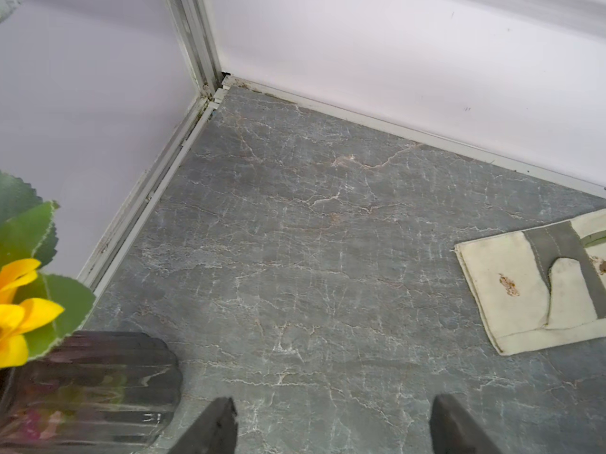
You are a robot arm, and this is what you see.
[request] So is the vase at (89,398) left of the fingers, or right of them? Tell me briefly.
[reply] Left, no doubt.
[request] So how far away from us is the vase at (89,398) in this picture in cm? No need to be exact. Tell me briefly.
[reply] Looks like 25 centimetres.
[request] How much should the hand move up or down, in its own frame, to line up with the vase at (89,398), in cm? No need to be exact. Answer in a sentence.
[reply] Move the gripper 13 centimetres down.
